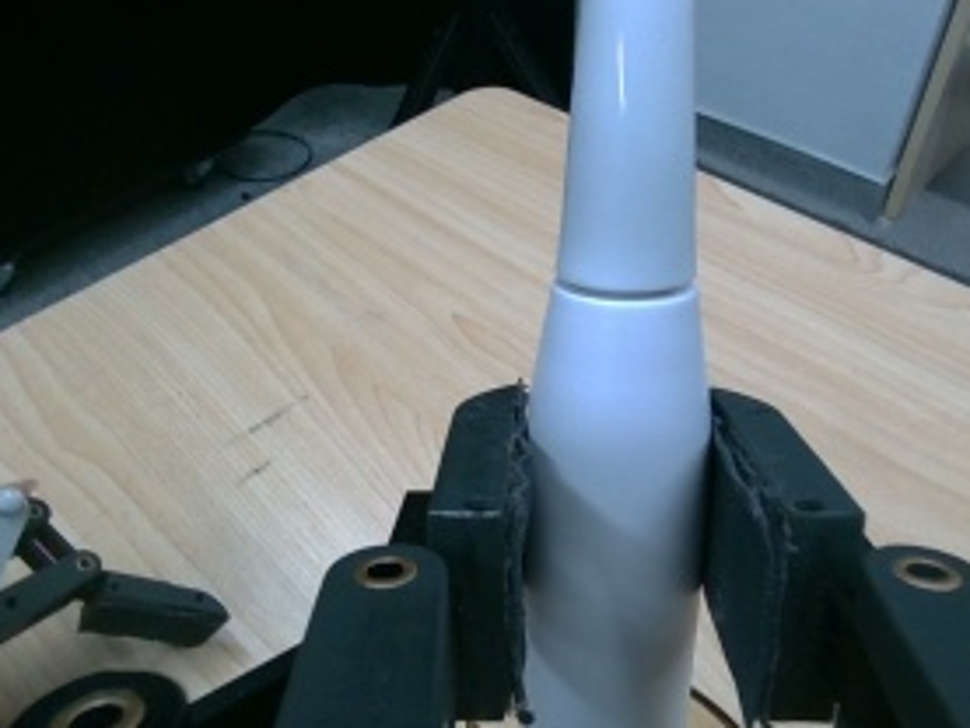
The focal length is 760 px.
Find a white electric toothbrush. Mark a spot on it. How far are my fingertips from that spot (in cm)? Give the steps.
Where the fingertips would meet: at (605, 446), depth ≈ 11.2 cm
White electric toothbrush: at (621, 407), depth ≈ 8.4 cm
Forward = object depth - fingertip depth = 8.4 - 11.2 = -2.8 cm
Right of the fingertips ≈ 0.0 cm
Down from the fingertips ≈ -0.6 cm
Total distance = √(forward² + right² + down²) = √((-2.8)² + 0.0² + (-0.6)²) = 2.9 cm
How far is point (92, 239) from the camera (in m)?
1.405
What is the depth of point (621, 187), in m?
0.080
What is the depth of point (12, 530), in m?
0.166
